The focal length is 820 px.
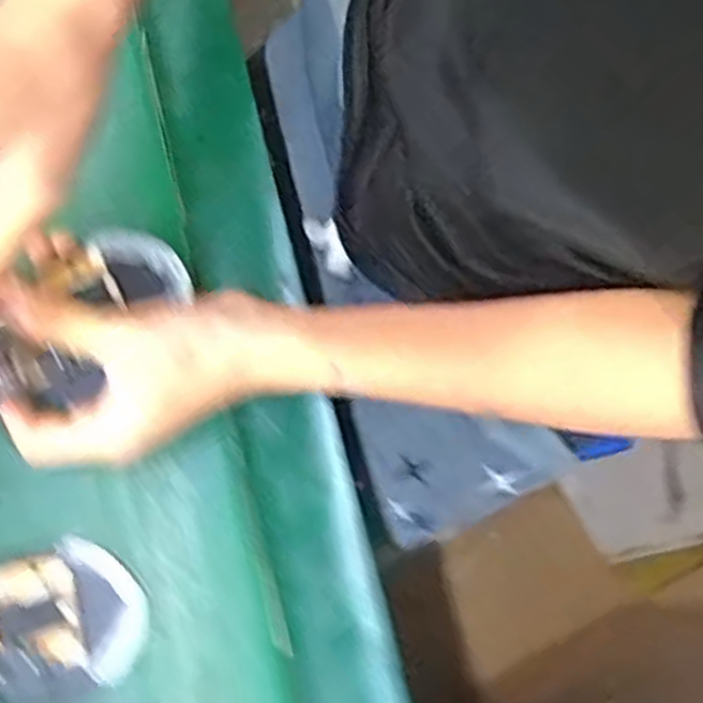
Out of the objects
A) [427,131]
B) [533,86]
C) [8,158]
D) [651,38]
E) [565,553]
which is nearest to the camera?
[8,158]

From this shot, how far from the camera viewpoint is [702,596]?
1151 mm

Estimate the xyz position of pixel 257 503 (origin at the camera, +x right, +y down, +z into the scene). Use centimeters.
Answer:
(-4.7, 7.3, 39.6)

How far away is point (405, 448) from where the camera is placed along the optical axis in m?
0.523

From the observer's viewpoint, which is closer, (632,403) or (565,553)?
(632,403)

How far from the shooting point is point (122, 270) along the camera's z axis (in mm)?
375

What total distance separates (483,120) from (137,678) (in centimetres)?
30.9

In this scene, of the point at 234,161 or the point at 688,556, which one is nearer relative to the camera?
the point at 234,161

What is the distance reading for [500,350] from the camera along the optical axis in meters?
0.382

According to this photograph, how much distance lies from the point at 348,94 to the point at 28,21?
9.56 inches

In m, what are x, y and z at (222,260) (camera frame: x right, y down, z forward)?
(-0.069, -0.048, 0.424)

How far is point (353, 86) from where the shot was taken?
0.473m

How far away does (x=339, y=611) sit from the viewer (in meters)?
0.395

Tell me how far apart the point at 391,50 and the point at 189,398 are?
0.205m

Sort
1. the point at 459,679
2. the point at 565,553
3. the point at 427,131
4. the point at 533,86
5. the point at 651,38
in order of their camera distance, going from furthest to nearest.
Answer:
the point at 565,553
the point at 459,679
the point at 427,131
the point at 533,86
the point at 651,38

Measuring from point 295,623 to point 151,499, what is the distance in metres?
0.089

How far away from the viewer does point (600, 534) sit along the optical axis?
3.866 feet

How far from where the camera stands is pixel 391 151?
457mm

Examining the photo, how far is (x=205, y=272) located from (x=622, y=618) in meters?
0.918

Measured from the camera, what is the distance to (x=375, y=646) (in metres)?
0.396

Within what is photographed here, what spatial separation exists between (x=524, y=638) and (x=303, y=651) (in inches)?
31.22

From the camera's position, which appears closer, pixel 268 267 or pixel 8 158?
pixel 8 158

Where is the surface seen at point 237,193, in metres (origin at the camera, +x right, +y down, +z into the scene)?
(-0.062, -0.085, 0.431)
